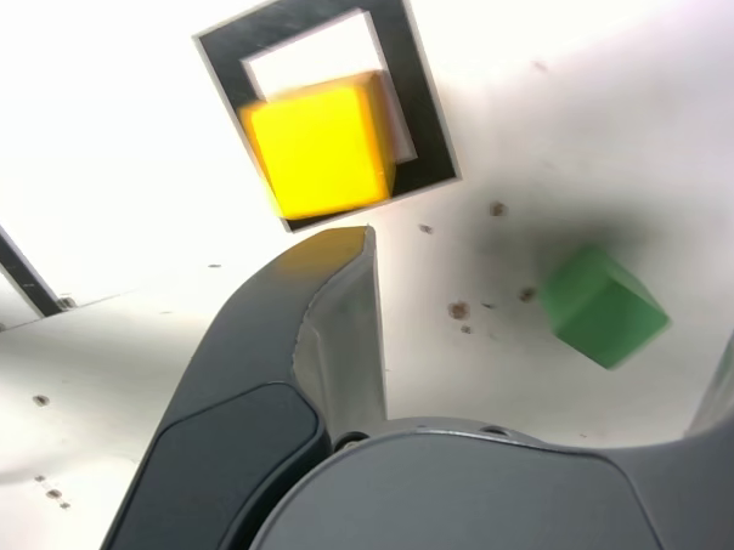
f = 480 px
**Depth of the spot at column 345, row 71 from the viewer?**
22.2 cm, roughly.

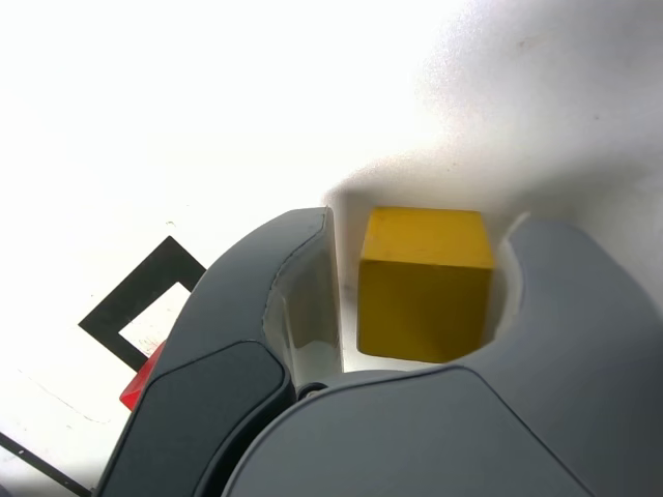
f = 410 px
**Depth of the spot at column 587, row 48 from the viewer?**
11.9 cm, roughly.

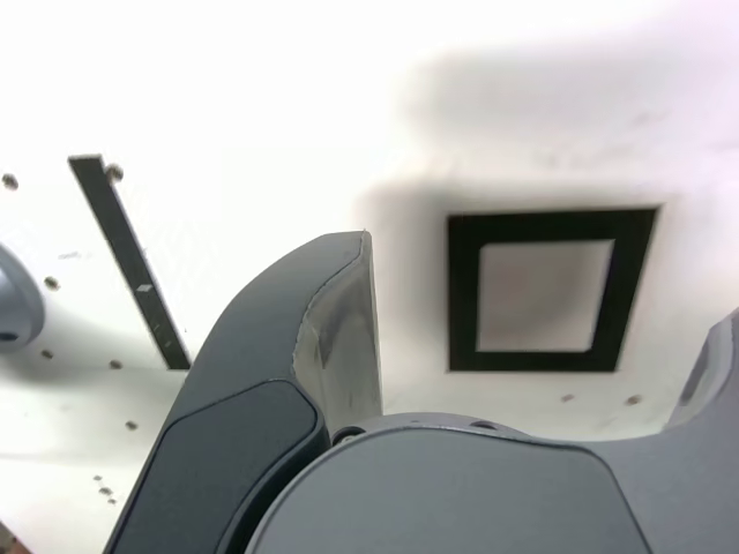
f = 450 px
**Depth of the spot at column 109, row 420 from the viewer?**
35.1 cm, roughly.

